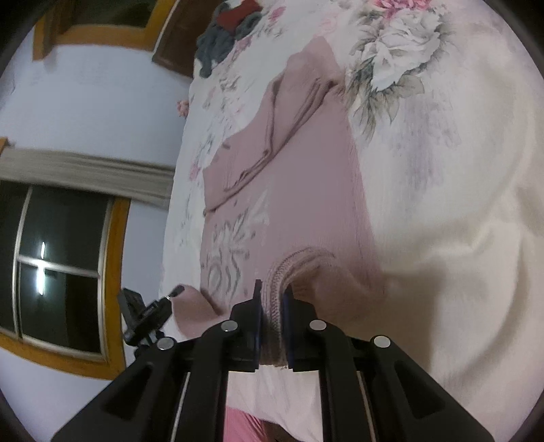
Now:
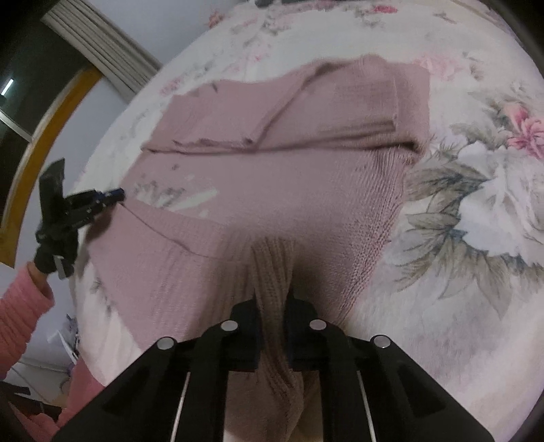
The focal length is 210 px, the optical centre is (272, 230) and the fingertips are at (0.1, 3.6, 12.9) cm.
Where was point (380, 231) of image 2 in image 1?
[347, 132]
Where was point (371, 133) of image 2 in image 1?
[313, 96]
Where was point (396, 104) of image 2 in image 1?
[315, 71]
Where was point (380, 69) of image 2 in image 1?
[299, 60]
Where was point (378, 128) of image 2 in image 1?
[314, 90]
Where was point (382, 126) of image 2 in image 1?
[315, 88]
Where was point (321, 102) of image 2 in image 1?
[286, 104]
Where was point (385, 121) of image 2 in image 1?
[313, 85]
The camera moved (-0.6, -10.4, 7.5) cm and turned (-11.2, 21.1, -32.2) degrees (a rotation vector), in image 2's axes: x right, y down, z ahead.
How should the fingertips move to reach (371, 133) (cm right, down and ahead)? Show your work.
Match in image 1: (313, 96)
Lens distortion: too large to triangulate
Estimated depth ≈ 14.2 cm
Right of the camera ≈ 8.0 cm
Down from the camera ≈ -7.8 cm
From the fingertips = (right, down, depth) - fingertips = (8.0, -7.8, 14.2) - (0.1, 3.6, 12.9) = (7.9, -11.4, 1.3) cm
If I closed now, would that point be between the fingertips? no
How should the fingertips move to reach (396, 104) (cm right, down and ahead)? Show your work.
Match in image 1: (315, 71)
Lens distortion: too large to triangulate
Estimated depth ≈ 14.2 cm
Right of the camera ≈ 11.5 cm
Down from the camera ≈ -11.7 cm
From the fingertips = (right, down, depth) - fingertips = (11.5, -11.7, 14.2) - (0.1, 3.6, 12.9) = (11.4, -15.3, 1.3) cm
If I closed now, would that point be between the fingertips? no
